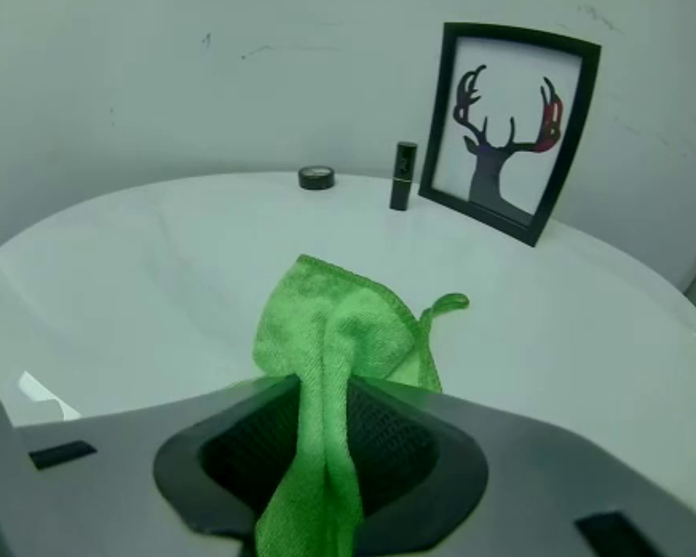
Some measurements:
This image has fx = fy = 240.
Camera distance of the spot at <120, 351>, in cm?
12.1 cm
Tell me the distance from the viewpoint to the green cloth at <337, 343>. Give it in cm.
12.0 cm
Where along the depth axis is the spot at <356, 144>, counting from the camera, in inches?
12.7 in
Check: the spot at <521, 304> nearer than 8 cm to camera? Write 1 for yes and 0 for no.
0
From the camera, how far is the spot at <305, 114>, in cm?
29.6 cm
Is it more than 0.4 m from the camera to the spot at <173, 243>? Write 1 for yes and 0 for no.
0
